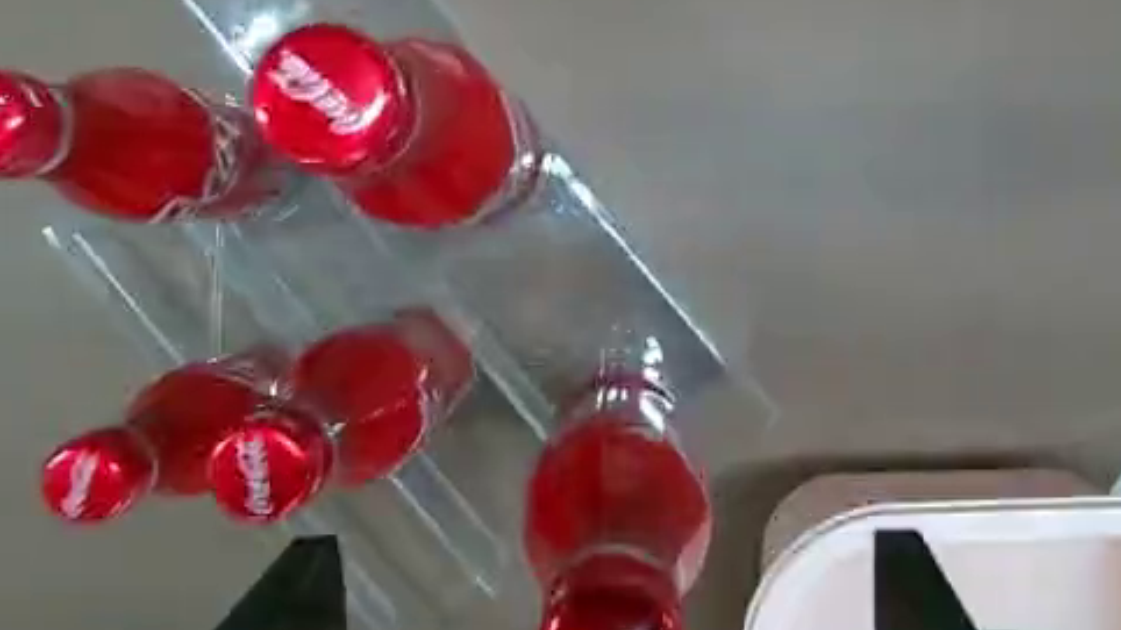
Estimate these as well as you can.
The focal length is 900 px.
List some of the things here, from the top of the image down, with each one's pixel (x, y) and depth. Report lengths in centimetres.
1. red soda bottle: [415, 131], 18.5 cm
2. red soda bottle: [361, 401], 28.0 cm
3. red soda bottle: [166, 440], 31.7 cm

